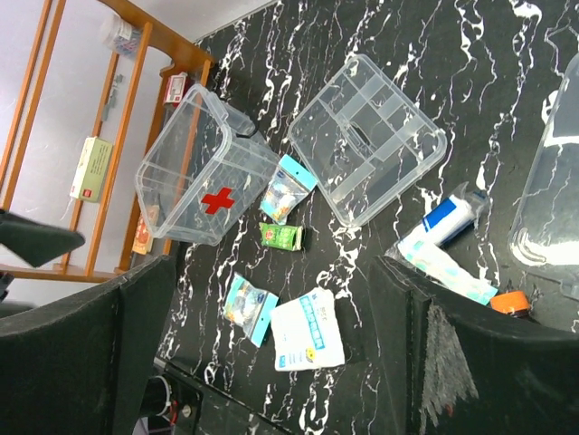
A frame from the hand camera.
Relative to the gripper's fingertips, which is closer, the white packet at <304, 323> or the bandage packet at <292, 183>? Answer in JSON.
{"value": "white packet"}
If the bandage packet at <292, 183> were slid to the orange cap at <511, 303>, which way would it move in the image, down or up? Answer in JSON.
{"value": "down"}
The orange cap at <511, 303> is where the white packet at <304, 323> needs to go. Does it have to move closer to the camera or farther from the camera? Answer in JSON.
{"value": "closer"}
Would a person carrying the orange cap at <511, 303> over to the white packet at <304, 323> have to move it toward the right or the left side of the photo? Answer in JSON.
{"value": "left"}
